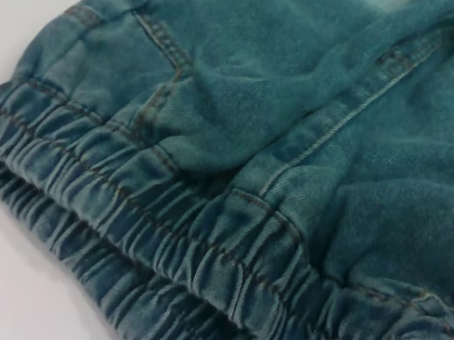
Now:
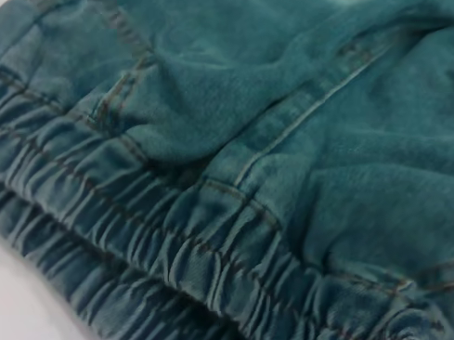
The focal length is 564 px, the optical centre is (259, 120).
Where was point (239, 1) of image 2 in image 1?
[279, 11]
